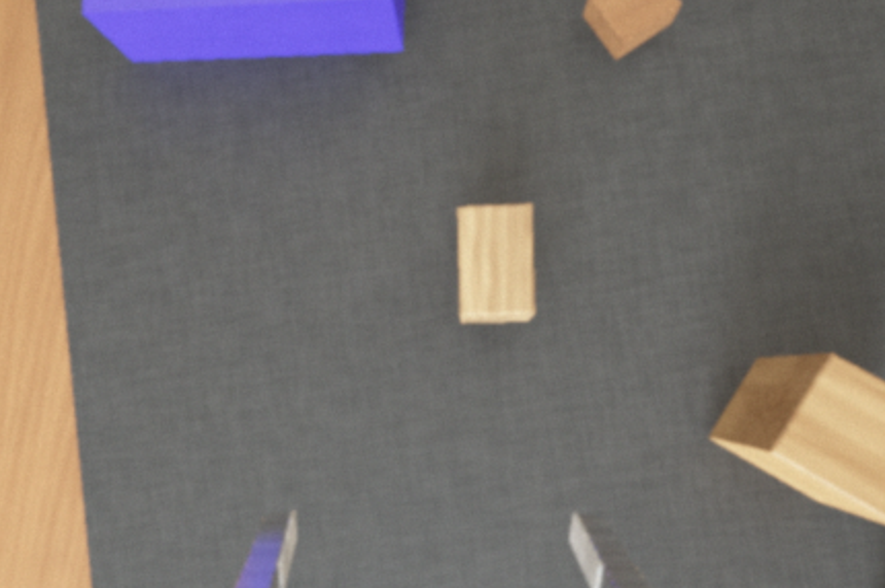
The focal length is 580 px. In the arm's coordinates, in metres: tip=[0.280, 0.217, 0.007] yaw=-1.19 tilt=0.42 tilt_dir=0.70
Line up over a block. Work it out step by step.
Block: at (497, 264)
Going straight down, the gripper lands at: (447, 465)
Error right in the image ≈ 0.016 m
Error up in the image ≈ 0.069 m
Image right, in the arm's axes = (cos(yaw), sin(yaw)) = (cos(-1.19), sin(-1.19)) = (0.372, -0.928)
Image up, in the arm's axes = (-sin(yaw), cos(yaw)) = (0.928, 0.372)
Move = error right × image right + error up × image up = 0.016 × (0.372, -0.928) + 0.069 × (0.928, 0.372) = (0.070, 0.011) m
New position = tip + move = (0.280, 0.217) + (0.070, 0.011) = (0.350, 0.228) m
Length of the move = √(0.070² + 0.011²) = 0.071 m
Lined up to begin with (within 0.02 m)? 0.071 ≥ 0.02, so no
